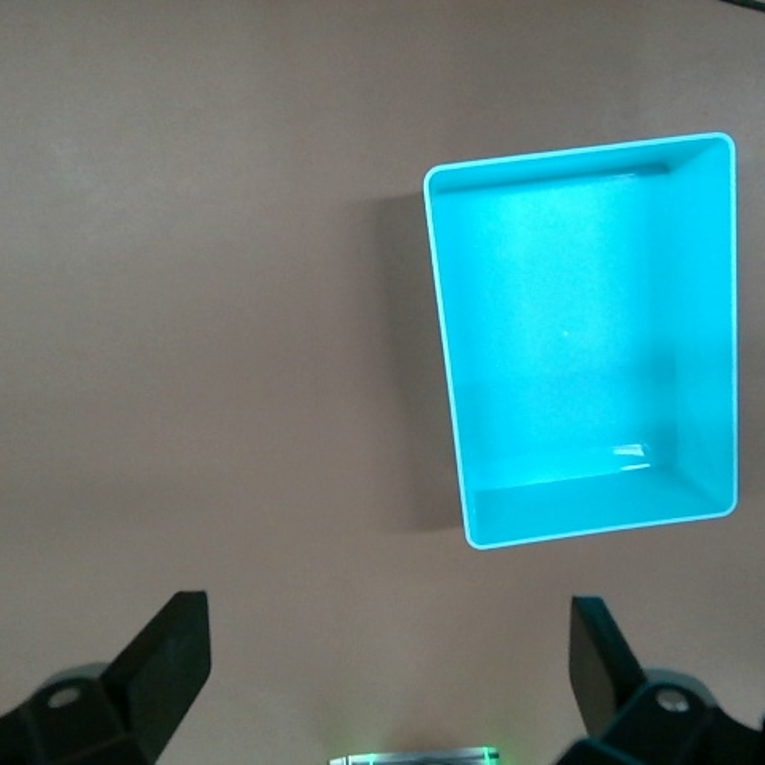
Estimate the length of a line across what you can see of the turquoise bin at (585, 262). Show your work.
Physical size ~ 25.6 cm
Edges: (445, 358), (735, 324)
Size in pixels = sqrt((735 - 445)**2 + (358 - 324)**2) = 292 px
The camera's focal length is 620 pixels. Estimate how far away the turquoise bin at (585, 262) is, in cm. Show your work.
Depth = focal length * physical size / size in pixels = 620 * 25.6 / 292 = 54.4 cm
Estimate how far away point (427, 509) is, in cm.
63.6
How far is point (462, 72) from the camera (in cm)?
54.3
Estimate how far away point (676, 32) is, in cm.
54.3
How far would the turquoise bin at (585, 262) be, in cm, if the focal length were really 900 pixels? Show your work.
Depth = focal length * physical size / size in pixels = 900 * 25.6 / 292 = 78.9 cm
